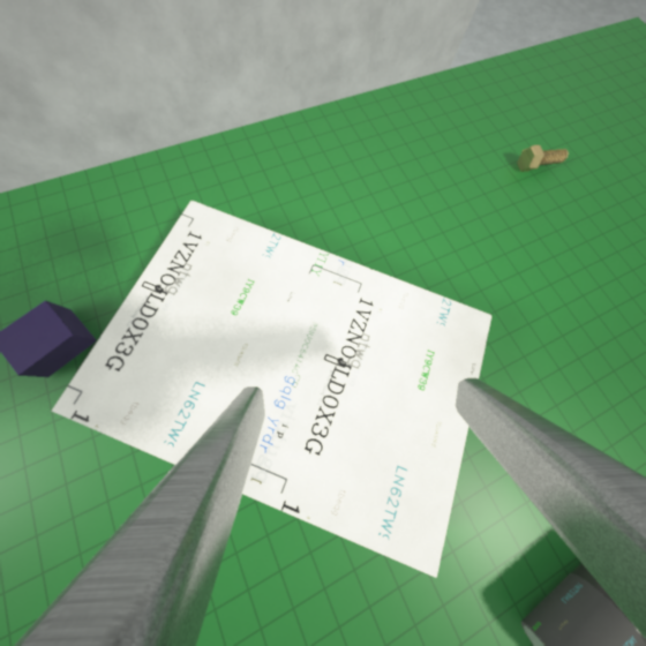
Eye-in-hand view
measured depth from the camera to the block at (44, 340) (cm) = 16.3
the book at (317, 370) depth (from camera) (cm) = 15.5
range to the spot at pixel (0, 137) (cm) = 38.2
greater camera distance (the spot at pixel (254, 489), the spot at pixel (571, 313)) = spot at pixel (571, 313)
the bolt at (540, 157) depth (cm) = 23.7
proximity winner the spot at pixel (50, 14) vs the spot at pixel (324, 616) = spot at pixel (324, 616)
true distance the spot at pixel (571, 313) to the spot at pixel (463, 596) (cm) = 22.3
